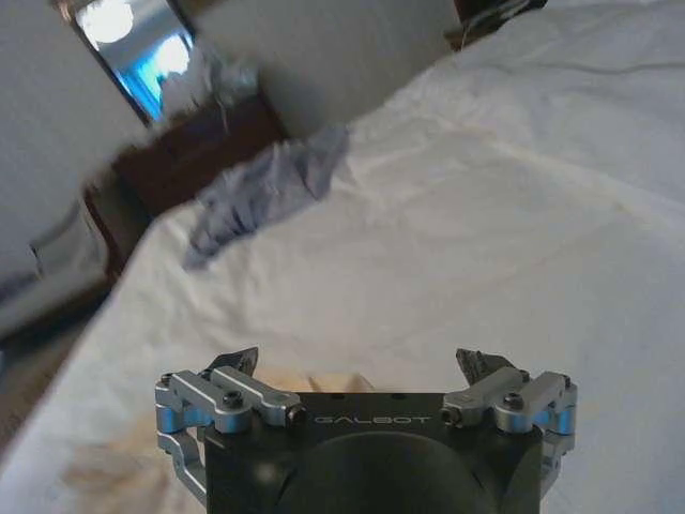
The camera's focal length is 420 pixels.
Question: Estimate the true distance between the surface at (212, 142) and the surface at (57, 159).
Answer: About 4.5 ft.

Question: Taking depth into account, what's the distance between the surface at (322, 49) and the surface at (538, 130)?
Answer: Around 9.5 ft.

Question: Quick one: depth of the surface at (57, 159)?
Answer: That's 10.6 ft.

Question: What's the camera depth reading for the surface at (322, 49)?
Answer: About 10.4 ft.

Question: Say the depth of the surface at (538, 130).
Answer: Approximately 2.2 ft.

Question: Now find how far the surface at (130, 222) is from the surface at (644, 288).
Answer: Roughly 10.8 ft in a straight line.

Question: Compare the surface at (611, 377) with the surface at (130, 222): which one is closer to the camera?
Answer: The surface at (611, 377), it seems.

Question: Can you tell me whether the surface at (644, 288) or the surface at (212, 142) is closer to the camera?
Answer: The surface at (644, 288) is nearer the lens.

